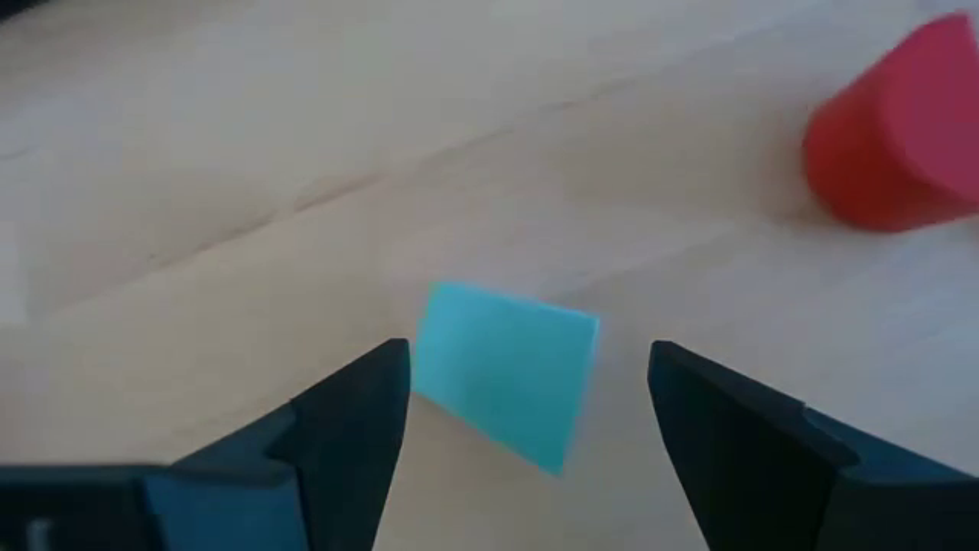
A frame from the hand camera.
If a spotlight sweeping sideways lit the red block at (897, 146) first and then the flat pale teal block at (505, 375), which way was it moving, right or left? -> left
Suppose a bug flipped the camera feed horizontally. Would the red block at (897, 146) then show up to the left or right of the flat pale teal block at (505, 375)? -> left
